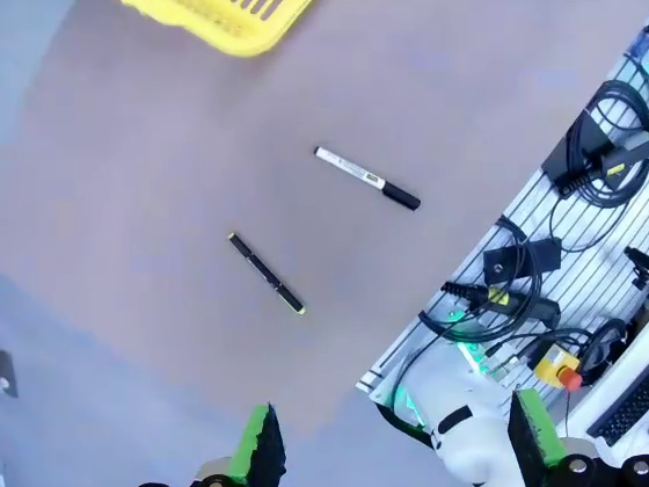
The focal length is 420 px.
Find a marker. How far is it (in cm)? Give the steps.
Position in the image: (379, 183)
Endpoints: (315, 147), (417, 205)
Apparent span = sqrt((417 - 315)**2 + (205 - 147)**2) = 117 px
True span ~ 13.5 cm
Distance from the camera = focal length * true span / apparent span = 420 * 13.5 / 117 = 48.5 cm
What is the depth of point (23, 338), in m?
1.37
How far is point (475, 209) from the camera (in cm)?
51.0
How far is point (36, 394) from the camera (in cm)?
148.9
